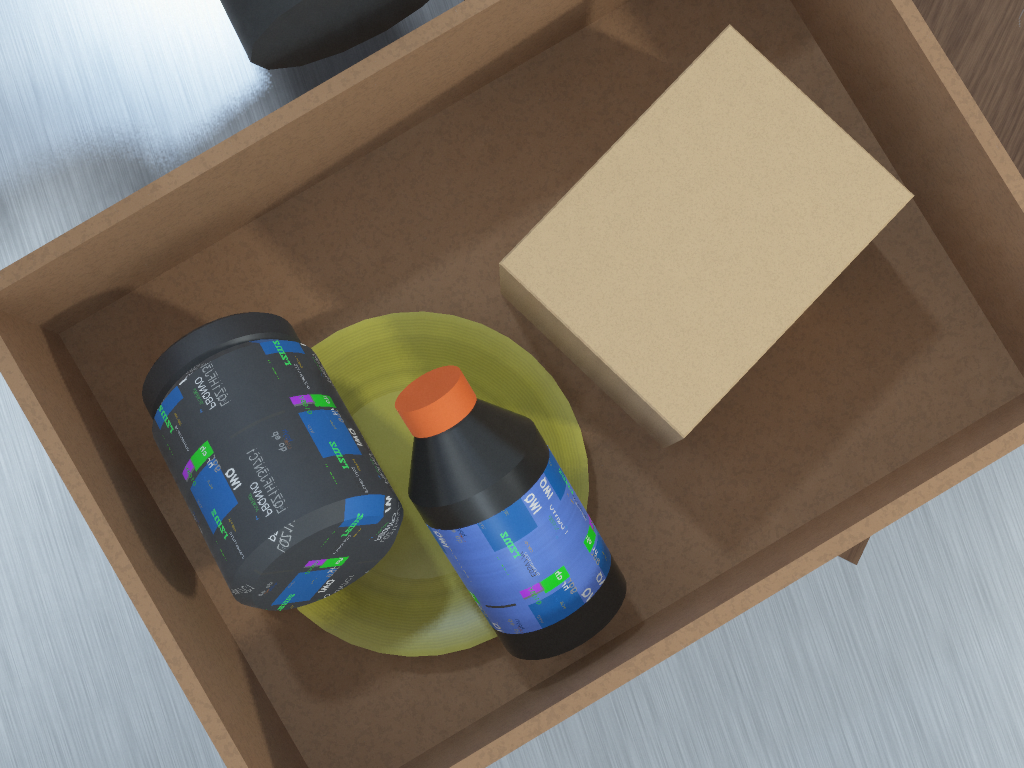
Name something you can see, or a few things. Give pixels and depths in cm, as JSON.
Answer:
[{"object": "bottle", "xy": [507, 518], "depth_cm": 69.3}, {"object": "box", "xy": [699, 237], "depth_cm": 70.6}]

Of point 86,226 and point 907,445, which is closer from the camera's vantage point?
point 86,226

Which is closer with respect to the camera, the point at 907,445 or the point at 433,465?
the point at 433,465

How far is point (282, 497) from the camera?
0.68 metres

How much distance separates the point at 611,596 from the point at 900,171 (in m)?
0.24

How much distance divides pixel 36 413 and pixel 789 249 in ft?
0.99

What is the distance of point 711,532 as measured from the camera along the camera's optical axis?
0.79 meters

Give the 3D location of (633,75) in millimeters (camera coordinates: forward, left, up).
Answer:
(809, -56, 142)

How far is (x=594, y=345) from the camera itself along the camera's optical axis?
70.3 cm

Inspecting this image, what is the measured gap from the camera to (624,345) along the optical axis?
27.67 inches

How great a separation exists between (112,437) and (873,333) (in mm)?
345

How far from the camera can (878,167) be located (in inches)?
27.89

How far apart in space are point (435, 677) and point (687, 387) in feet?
0.61

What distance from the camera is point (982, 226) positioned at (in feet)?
2.42

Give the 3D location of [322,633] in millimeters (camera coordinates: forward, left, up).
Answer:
(789, 85, -112)

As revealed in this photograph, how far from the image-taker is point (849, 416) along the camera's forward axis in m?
0.80

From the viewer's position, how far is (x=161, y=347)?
0.80 meters
